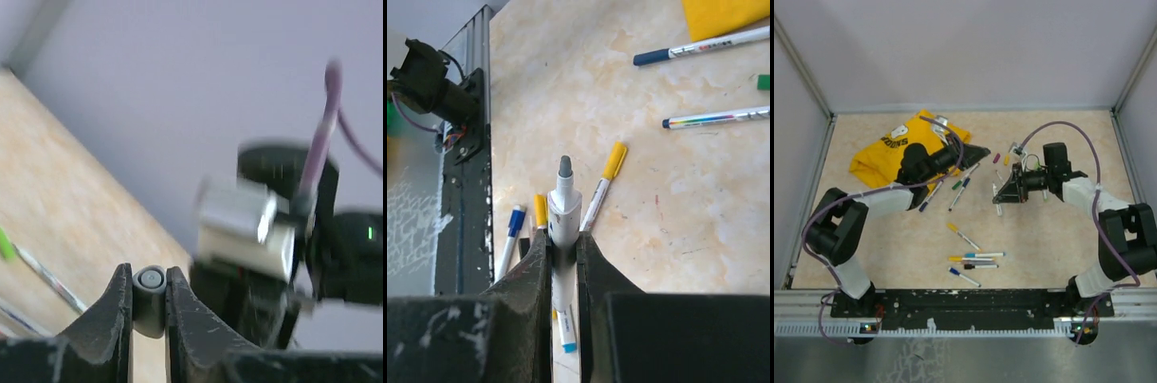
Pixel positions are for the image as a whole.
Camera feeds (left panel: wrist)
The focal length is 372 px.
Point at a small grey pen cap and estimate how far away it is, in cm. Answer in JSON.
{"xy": [152, 301], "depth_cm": 12.9}
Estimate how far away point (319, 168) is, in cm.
19.7
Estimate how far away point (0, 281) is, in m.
0.391
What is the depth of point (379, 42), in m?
0.541
